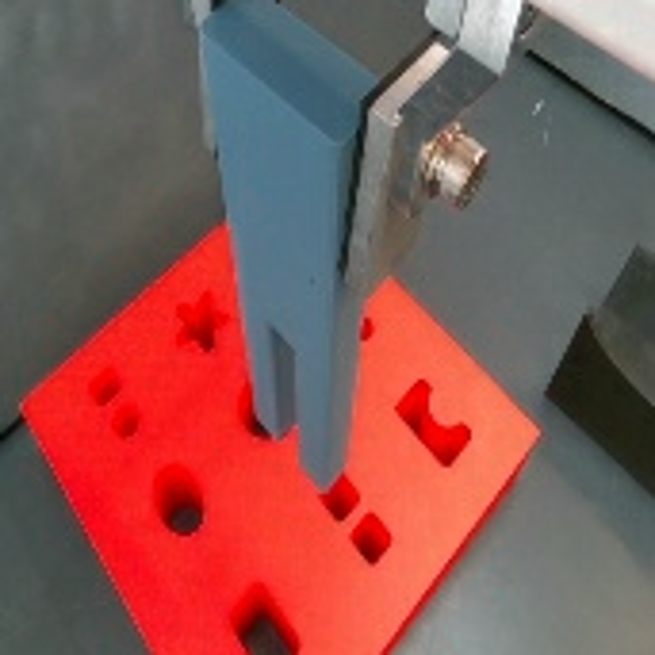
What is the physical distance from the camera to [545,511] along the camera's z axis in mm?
404

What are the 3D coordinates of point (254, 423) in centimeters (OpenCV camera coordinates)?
(-4.9, 4.8, 39.8)

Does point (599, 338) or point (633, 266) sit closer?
point (599, 338)

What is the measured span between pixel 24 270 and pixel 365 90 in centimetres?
35.6

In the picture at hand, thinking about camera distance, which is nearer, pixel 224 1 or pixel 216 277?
pixel 224 1

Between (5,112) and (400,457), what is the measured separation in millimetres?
313

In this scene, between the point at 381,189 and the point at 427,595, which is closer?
the point at 381,189

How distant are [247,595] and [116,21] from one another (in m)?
0.32

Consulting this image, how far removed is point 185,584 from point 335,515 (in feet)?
0.33

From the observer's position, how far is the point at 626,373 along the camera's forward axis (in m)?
0.38

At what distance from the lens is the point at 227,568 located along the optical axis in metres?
0.33

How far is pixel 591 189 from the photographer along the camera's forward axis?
0.53 metres

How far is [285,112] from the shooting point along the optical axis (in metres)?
0.12

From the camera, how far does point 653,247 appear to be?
502 mm

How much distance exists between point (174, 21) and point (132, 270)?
0.492 ft

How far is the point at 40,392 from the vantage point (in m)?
0.37

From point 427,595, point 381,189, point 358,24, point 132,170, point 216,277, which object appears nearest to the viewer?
point 381,189

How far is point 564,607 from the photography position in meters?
0.38

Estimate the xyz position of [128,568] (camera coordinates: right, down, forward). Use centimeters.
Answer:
(-11.0, 10.0, 32.4)

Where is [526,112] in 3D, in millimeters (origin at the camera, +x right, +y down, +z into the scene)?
(181, -148, 565)

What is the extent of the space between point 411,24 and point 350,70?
50.7cm

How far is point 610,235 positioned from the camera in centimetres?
50.5

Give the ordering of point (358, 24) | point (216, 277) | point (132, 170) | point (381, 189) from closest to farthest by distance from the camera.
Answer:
point (381, 189)
point (216, 277)
point (132, 170)
point (358, 24)
